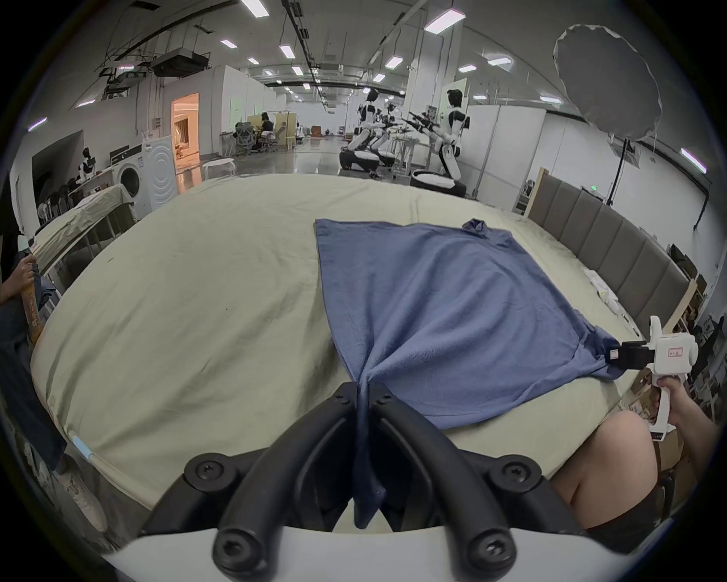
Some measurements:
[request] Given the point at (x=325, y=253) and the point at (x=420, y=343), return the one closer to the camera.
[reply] The point at (x=420, y=343)
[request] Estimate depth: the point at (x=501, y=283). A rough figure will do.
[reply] Approx. 372 mm
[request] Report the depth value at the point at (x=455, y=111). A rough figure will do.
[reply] Approx. 1766 mm
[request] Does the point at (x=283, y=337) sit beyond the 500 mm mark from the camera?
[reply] No
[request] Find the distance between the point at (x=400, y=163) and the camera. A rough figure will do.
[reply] Approx. 4212 mm
